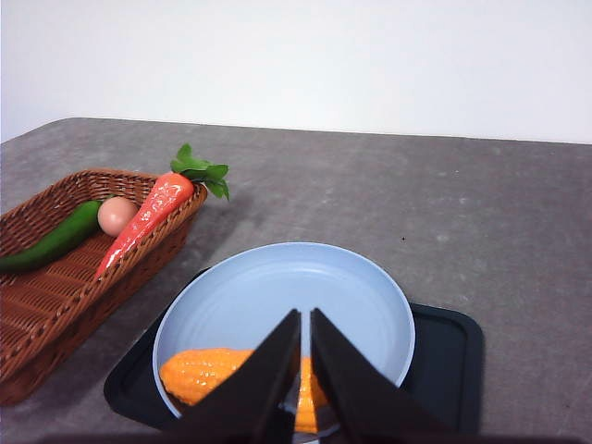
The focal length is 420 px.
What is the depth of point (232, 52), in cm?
70.5
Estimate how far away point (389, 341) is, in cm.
32.2
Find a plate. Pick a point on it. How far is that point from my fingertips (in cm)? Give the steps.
Where the fingertips would meet: at (306, 320), depth ≈ 12.3 cm
Plate: at (235, 302), depth ≈ 37.9 cm
Forward = object depth - fingertip depth = 37.9 - 12.3 = 25.6 cm
Right of the fingertips ≈ -6.3 cm
Down from the fingertips ≈ 4.5 cm
Total distance = √(forward² + right² + down²) = √(25.6² + (-6.3)² + 4.5²) = 26.7 cm
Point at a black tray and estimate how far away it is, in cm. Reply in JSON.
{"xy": [442, 379], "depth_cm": 30.2}
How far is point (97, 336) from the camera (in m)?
0.372
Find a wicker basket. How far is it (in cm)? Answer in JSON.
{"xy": [52, 296], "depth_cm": 41.1}
